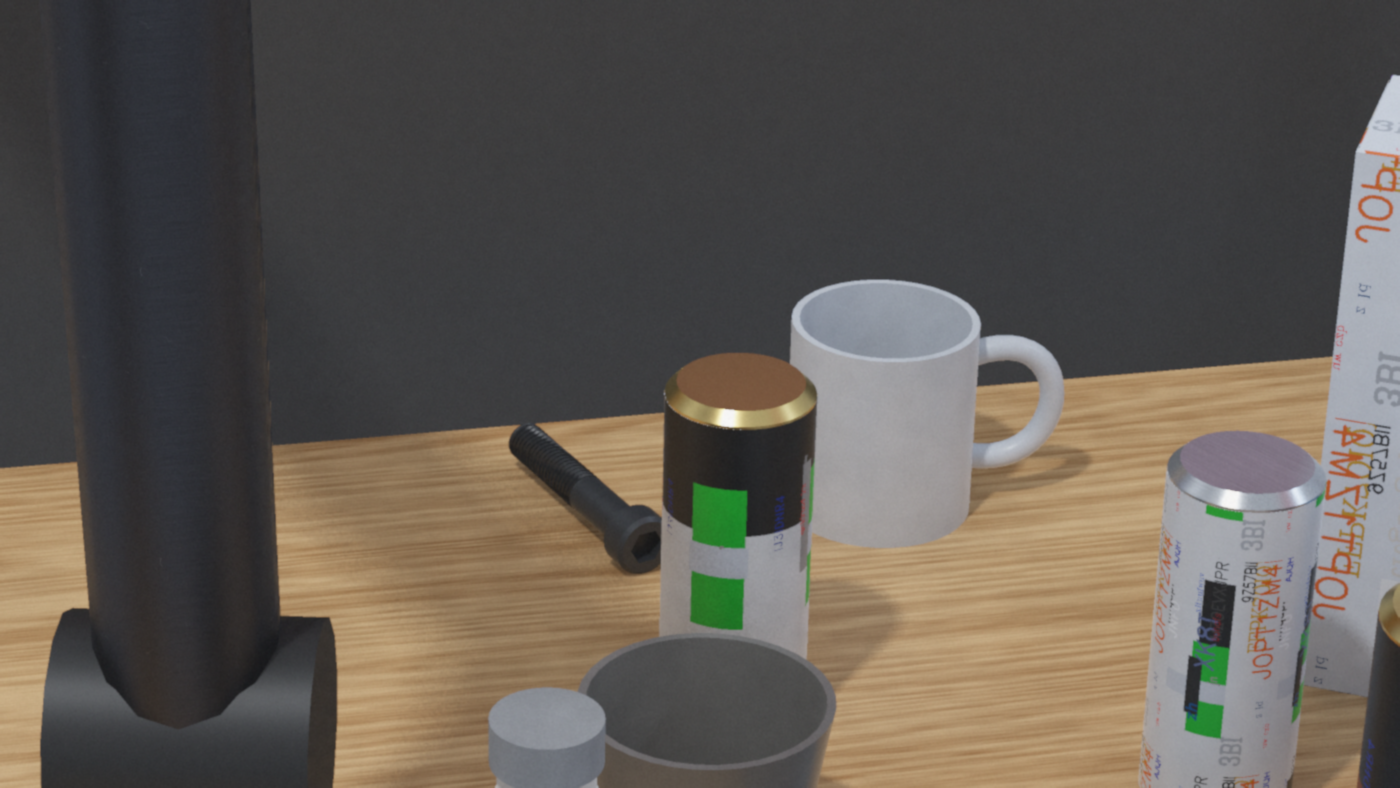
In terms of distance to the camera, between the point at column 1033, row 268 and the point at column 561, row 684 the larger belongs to the point at column 1033, row 268.
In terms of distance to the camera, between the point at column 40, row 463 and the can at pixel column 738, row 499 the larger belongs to the point at column 40, row 463.
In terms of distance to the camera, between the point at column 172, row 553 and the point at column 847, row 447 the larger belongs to the point at column 847, row 447.
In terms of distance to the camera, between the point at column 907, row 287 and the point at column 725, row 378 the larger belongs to the point at column 907, row 287.
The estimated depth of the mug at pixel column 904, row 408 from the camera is 143 cm.
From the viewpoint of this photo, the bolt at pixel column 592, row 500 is 144 cm away.
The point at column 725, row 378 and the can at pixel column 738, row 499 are 4 cm apart.
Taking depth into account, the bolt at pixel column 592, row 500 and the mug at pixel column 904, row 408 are 13 cm apart.
